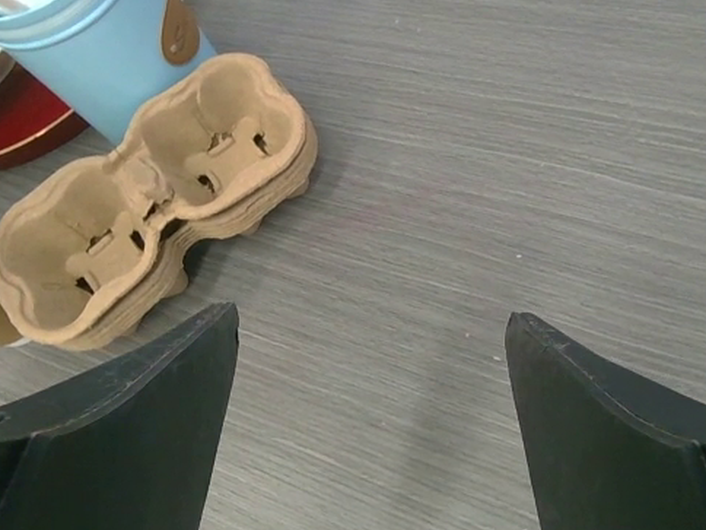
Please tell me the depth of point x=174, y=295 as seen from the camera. roughly 399 mm
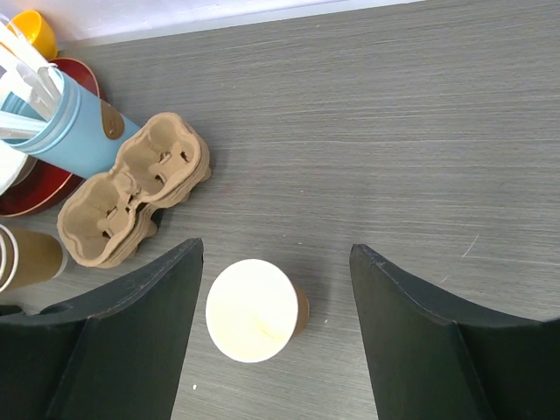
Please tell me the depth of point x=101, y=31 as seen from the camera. roughly 659 mm
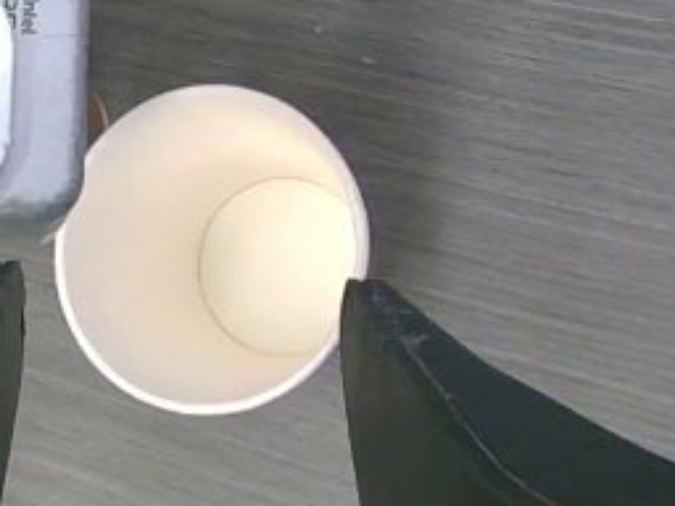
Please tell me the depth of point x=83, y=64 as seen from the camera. roughly 143 mm
